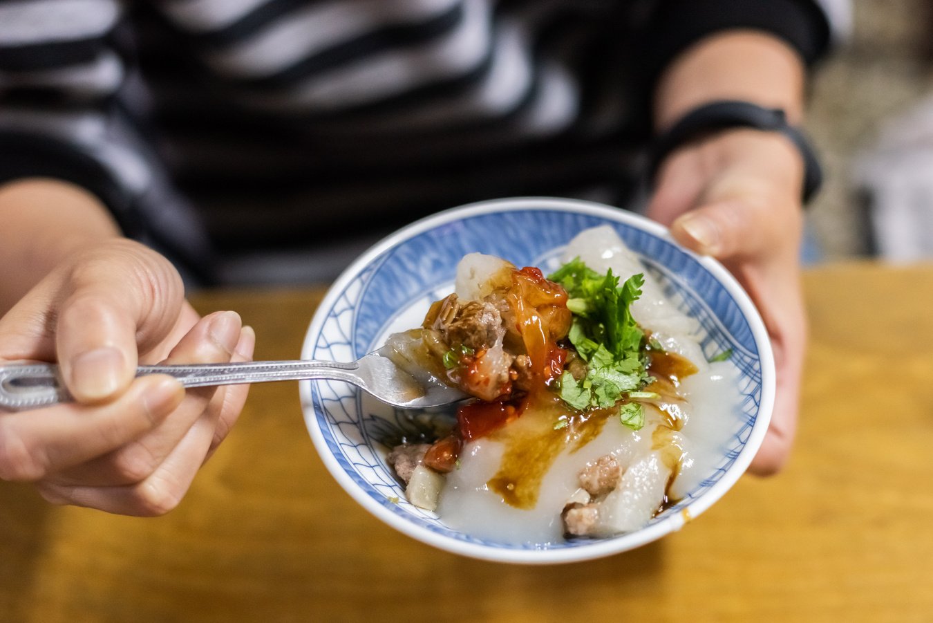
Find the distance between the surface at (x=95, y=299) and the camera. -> 24.0 cm
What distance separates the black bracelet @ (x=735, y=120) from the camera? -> 36.2 cm
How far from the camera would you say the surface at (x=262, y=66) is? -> 37.8 cm
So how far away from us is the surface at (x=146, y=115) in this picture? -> 42.7 cm
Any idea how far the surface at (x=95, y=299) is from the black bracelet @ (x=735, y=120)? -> 24.6 cm
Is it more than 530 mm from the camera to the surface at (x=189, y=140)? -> nope
